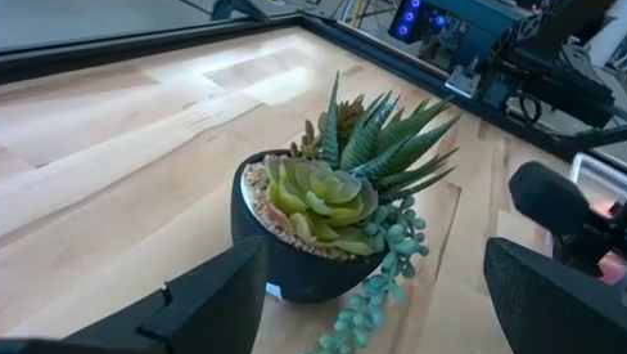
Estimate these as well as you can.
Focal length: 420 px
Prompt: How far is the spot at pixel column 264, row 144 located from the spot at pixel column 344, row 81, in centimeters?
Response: 23.6 centimetres.

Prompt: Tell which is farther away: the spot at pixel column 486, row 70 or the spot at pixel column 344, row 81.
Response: The spot at pixel column 486, row 70.

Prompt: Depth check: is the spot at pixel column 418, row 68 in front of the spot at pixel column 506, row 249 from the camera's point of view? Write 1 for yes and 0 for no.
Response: 0

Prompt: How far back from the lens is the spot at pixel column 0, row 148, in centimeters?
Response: 28.1 centimetres.

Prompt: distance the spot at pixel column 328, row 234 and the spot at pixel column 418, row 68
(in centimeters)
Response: 56.0 centimetres.

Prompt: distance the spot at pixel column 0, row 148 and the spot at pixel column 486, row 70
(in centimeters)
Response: 65.1 centimetres.

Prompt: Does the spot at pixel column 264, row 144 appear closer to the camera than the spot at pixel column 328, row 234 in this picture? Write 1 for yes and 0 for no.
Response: 0

